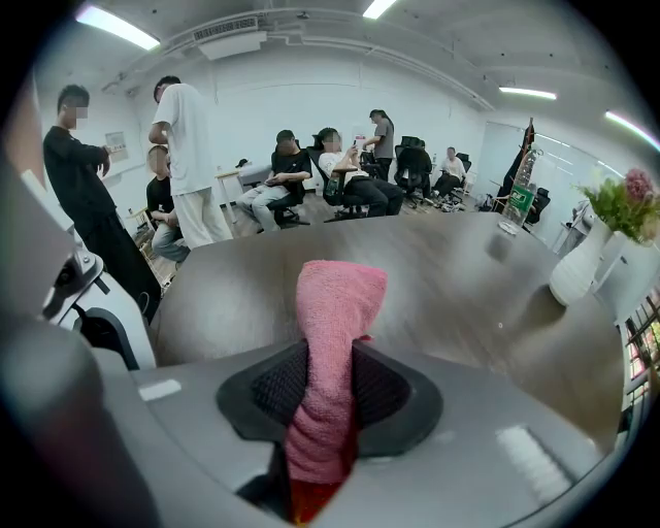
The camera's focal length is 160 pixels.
Measured in 3D, the distance from the spot at column 450, row 261 to the spot at column 234, row 224 is 2.547 m.
The z-distance from the camera to the pink cloth @ column 337, row 304 is 0.106 m.
The distance between the lens and the spot at column 447, row 252 is 0.278 m.
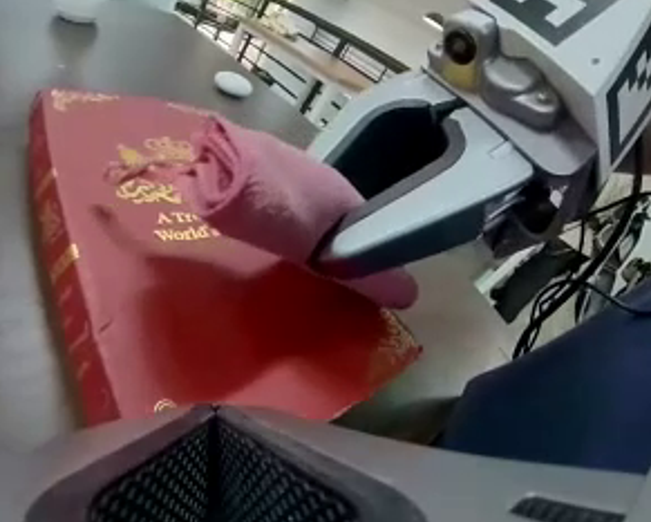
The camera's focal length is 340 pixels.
Measured in 3D, the distance from the cloth @ column 260, row 184 to the book @ column 180, row 294 is 0.068 m.
The z-distance from the camera to the cloth @ column 260, row 184 is 0.107 m.
The distance between the lens and the book @ column 180, row 294 is 0.140 m.
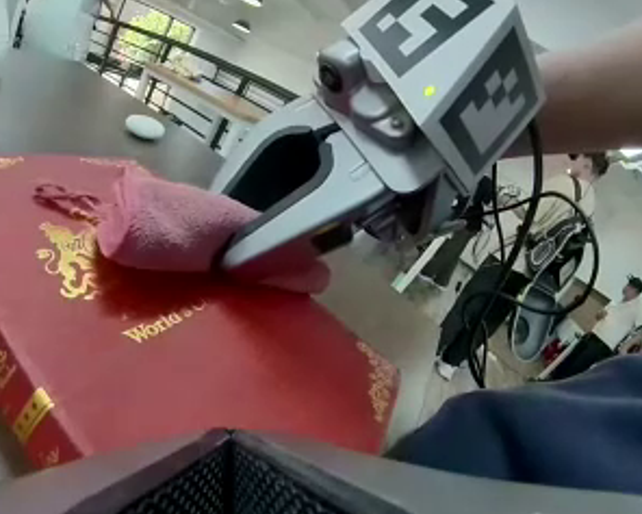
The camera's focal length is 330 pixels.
Measured in 3D, the distance from the book @ column 178, row 354 to the cloth @ column 165, row 220 is 0.062 m.
The z-distance from the camera to the book @ column 178, row 354 is 0.126 m.
The distance between the lens and the spot at column 31, row 361 is 0.086 m.
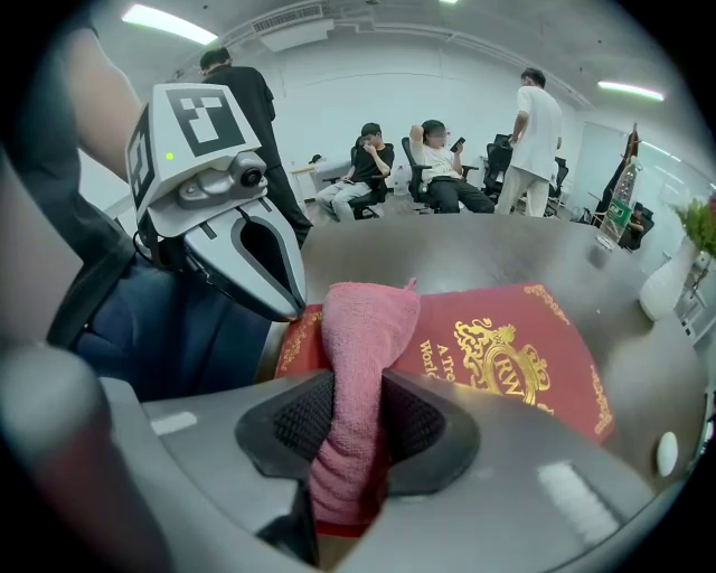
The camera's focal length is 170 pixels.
Measured in 3D, the distance from the spot at column 312, row 206 to the cloth @ column 360, row 335 is 3.044 m.
The z-distance from the camera to the cloth @ column 360, row 335 is 0.111 m.
The distance between the lens and the cover @ column 503, row 343 is 0.107 m.
